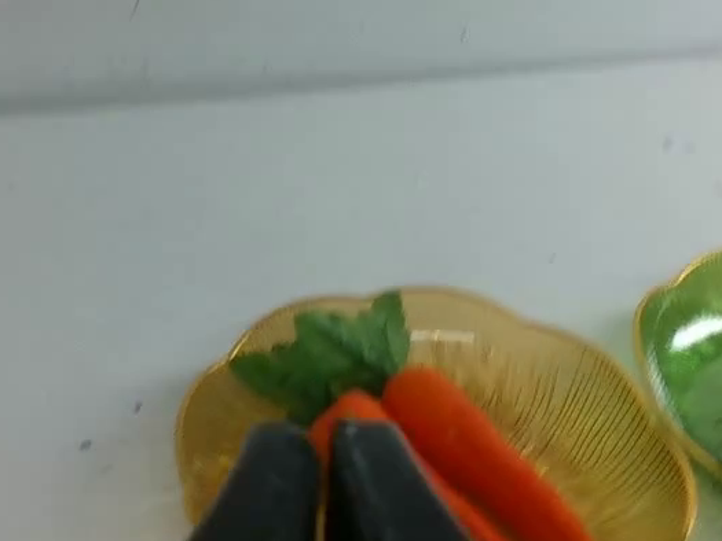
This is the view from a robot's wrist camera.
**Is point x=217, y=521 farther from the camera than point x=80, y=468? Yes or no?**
No.

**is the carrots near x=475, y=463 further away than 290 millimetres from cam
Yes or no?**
Yes.

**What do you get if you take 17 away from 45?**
It is 28

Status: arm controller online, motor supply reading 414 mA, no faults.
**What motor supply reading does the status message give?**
414 mA

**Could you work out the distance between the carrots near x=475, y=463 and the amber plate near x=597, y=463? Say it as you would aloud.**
Eighty-nine millimetres.

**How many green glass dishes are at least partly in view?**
Just one

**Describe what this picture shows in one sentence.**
Dark gripper fingers reach over an amber, scalloped dish holding orange carrots and a green leafy piece, with part of a green dish at the right on a white surface.

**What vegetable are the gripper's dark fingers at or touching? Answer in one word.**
Carrot

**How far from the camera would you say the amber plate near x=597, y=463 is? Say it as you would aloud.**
Six hundred forty-nine millimetres.

